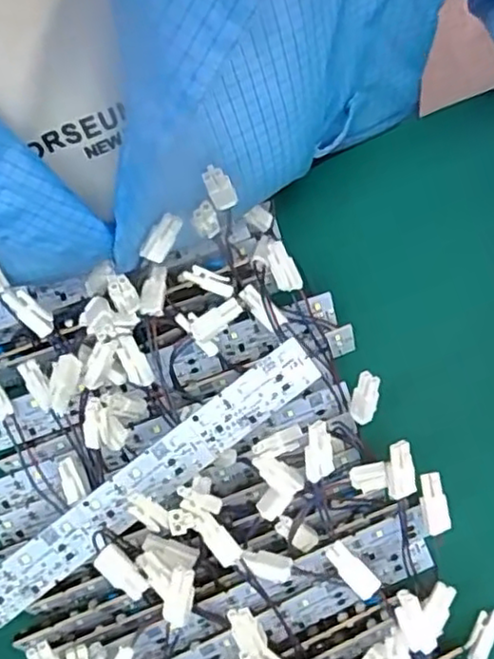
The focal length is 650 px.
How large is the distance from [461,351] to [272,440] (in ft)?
0.770

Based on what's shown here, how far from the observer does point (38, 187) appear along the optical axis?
9.59 inches

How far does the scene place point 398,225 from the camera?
49.0 centimetres

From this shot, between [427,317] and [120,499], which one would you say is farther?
[427,317]

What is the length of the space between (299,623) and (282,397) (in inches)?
4.29

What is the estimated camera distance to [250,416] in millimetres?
310

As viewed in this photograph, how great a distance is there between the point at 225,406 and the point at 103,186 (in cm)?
11.2

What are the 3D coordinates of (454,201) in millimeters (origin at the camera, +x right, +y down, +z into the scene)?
(148, -91, 461)

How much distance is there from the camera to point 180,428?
0.308 metres

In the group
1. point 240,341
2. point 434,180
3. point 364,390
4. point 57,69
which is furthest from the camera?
point 434,180

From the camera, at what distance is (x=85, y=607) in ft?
1.071

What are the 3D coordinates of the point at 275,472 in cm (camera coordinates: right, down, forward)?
(1.2, 6.3, 28.4)

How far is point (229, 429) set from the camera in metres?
0.310

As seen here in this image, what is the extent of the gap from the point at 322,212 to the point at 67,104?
0.297 m

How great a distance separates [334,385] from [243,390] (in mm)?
56

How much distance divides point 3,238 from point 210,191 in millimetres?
83

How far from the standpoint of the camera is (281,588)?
30.8 centimetres

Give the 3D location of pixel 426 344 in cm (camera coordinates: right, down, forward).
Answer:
(13.5, 1.1, 48.2)

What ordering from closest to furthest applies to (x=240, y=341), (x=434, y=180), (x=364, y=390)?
(x=364, y=390) < (x=240, y=341) < (x=434, y=180)

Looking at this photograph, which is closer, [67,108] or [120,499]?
[67,108]

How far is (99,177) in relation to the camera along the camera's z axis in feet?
0.911

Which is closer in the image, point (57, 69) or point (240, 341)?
point (57, 69)

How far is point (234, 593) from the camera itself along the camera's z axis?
301 mm
